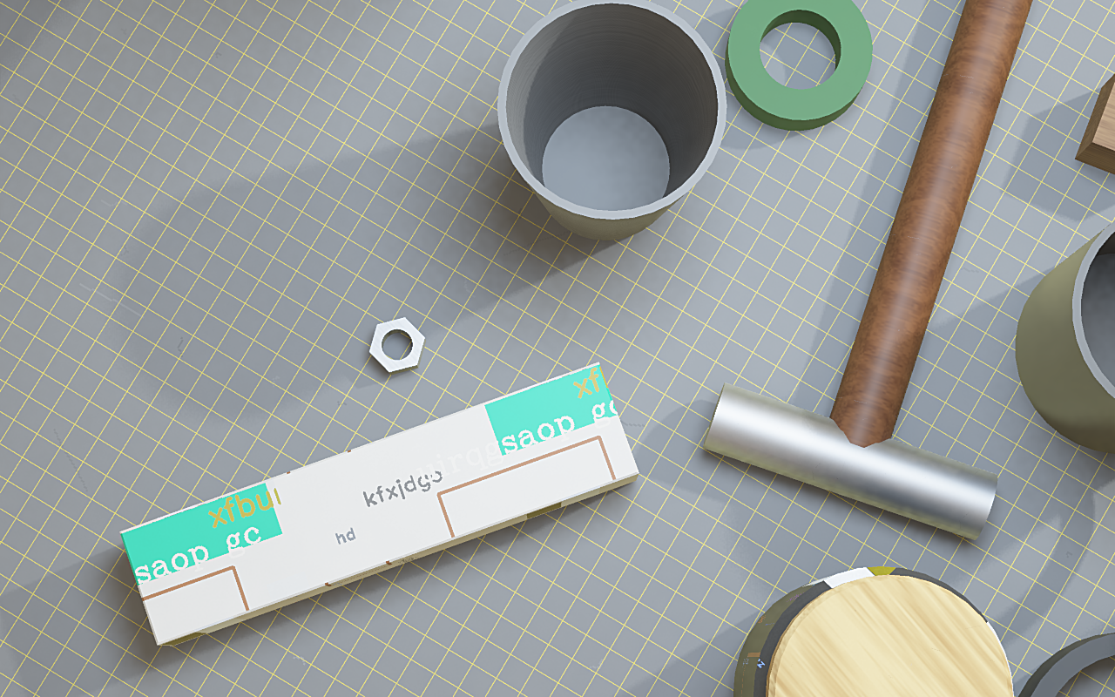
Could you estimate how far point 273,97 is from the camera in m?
0.946

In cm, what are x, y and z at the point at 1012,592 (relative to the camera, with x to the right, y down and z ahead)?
(17.6, 9.4, 92.0)

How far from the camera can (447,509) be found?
0.886 m

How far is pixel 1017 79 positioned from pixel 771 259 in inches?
4.84

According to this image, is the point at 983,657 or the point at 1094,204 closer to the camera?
the point at 983,657

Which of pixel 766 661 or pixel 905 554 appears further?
pixel 905 554

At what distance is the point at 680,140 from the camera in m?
0.910

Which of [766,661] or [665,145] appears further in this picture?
[665,145]

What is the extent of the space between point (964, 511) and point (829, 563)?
2.27 inches

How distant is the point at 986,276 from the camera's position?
0.936 m

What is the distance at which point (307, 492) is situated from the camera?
2.909 feet

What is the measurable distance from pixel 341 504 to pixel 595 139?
17.9cm

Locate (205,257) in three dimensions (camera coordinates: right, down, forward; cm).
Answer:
(-13.9, -3.6, 93.7)

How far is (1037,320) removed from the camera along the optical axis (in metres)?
0.890

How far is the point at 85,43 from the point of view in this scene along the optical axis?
94.8 cm

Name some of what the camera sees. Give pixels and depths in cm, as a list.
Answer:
- nut (391,329): 92.3 cm
- box (379,505): 88.6 cm

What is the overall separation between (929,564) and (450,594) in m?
0.186

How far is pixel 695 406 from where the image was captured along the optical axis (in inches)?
36.59
